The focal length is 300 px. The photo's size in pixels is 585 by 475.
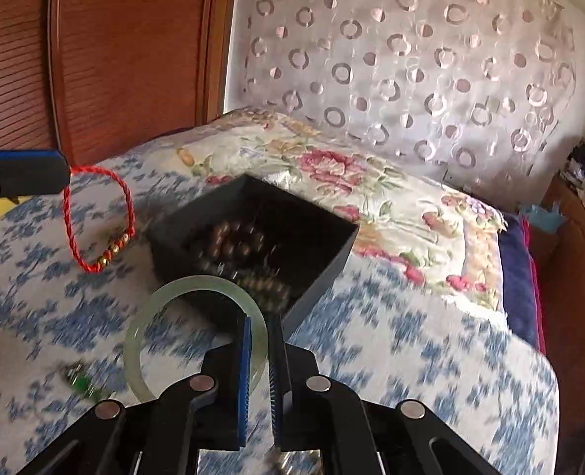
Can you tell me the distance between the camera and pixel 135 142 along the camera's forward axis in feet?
3.395

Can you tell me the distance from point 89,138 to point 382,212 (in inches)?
40.20

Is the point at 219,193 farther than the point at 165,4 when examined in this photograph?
No

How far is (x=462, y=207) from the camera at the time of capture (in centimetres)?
112.2

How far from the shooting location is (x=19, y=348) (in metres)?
0.158

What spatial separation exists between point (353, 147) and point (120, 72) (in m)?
1.025

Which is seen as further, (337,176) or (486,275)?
(337,176)

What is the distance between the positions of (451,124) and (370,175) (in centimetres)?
101.6

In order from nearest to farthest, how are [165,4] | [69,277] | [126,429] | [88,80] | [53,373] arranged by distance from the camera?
[126,429]
[53,373]
[69,277]
[88,80]
[165,4]

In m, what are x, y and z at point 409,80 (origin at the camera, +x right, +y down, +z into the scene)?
(0.769, -1.002, 1.657)

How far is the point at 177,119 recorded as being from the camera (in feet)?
3.938

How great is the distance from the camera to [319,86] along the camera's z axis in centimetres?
193.2

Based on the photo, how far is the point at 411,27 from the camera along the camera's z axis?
1.455 m

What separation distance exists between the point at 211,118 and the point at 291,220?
137.5 cm

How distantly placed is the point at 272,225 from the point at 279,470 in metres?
0.221

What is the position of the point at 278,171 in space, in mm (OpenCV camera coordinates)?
(-47, -228, 1039)

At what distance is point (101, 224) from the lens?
0.289 m

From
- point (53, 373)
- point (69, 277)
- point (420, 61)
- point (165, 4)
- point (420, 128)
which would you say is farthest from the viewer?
point (420, 128)

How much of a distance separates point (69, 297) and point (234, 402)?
0.227 m

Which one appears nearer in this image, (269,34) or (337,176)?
(337,176)

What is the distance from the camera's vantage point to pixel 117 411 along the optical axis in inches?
2.31

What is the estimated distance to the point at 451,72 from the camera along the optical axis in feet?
4.934

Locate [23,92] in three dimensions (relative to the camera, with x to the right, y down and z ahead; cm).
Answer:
(-75.0, -43.6, 53.3)
